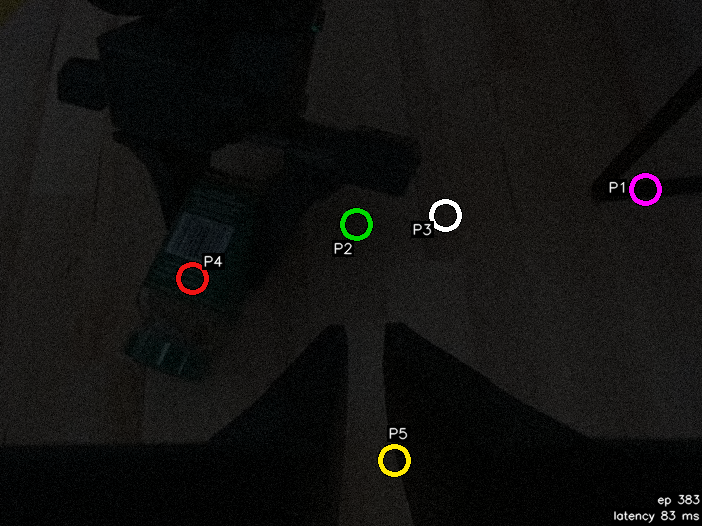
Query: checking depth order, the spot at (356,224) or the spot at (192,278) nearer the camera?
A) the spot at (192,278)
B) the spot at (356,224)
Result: A
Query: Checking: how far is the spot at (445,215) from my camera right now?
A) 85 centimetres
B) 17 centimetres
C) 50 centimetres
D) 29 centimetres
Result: D
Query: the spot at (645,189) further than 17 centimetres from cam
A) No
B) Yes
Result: B
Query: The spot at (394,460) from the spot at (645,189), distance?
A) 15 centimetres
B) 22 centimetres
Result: B
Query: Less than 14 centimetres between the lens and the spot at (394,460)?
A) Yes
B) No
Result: B
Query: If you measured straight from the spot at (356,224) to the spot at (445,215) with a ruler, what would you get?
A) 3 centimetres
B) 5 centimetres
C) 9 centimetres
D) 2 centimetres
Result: B
